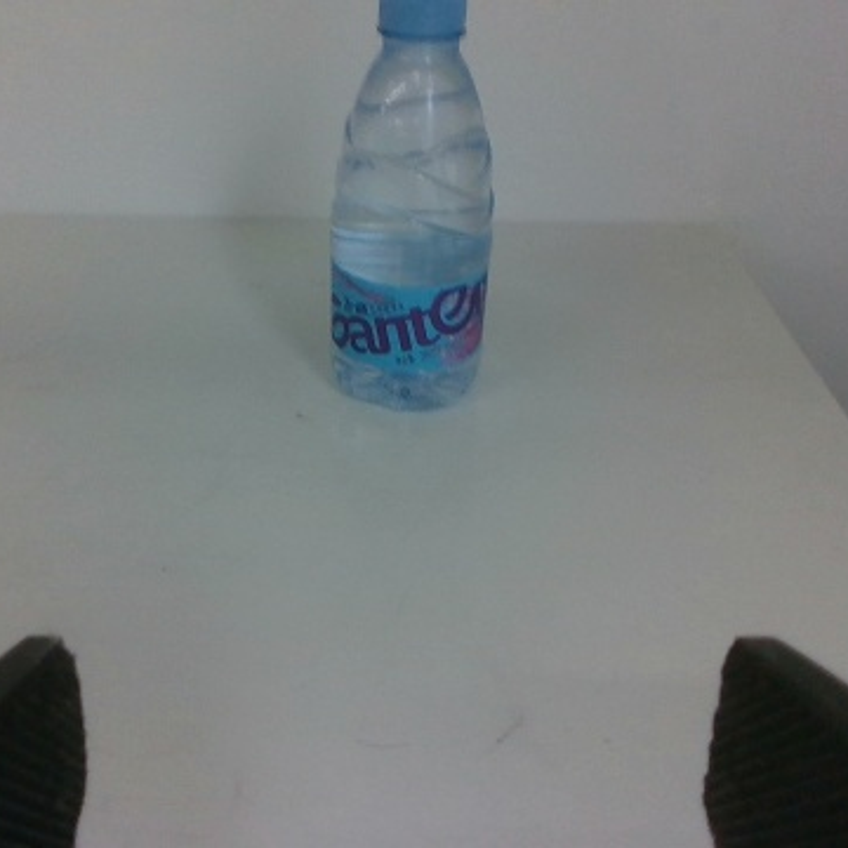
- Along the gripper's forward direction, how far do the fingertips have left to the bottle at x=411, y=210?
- Around 0.31 metres to go.
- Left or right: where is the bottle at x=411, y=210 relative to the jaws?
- From what I can see, right.
